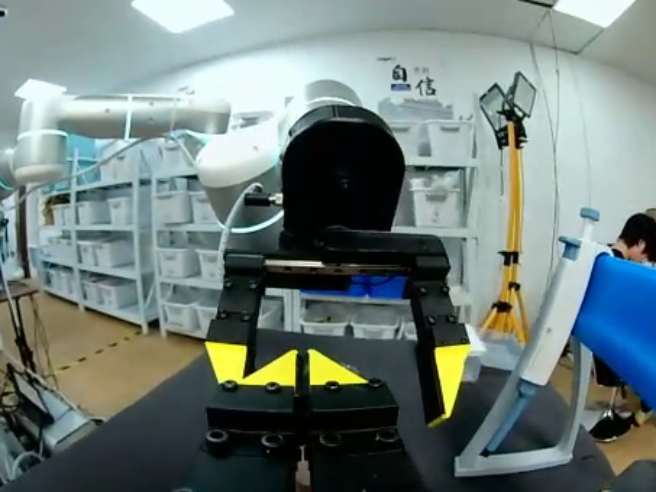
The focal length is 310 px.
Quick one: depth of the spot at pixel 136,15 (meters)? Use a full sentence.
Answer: Seen from the camera, the spot at pixel 136,15 lies at a depth of 1.531 m.
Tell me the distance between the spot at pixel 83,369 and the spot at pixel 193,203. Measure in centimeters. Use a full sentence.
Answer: The distance of the spot at pixel 83,369 from the spot at pixel 193,203 is about 150.6 cm.
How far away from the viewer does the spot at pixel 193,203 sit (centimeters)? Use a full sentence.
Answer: The distance between the lens and the spot at pixel 193,203 is 207.9 cm.
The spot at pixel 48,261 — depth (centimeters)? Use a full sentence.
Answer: The camera is separated from the spot at pixel 48,261 by 273.1 cm.
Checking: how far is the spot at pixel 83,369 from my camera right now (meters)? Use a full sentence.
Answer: Looking through the camera, the spot at pixel 83,369 is about 1.488 m away.
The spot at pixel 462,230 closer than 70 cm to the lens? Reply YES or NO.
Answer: NO.
